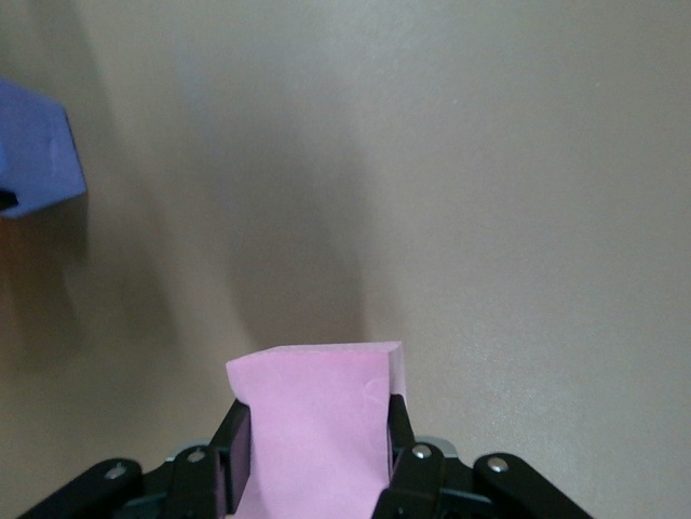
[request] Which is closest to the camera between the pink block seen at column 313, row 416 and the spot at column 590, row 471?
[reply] pink block seen at column 313, row 416
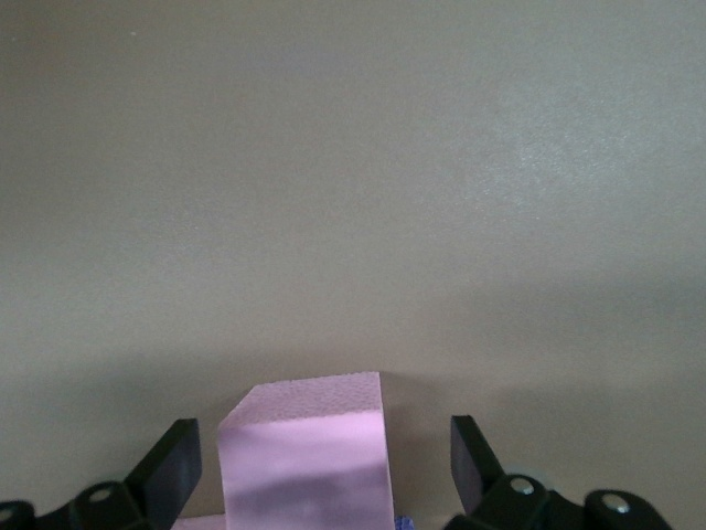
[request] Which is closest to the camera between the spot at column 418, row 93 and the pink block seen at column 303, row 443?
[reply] pink block seen at column 303, row 443
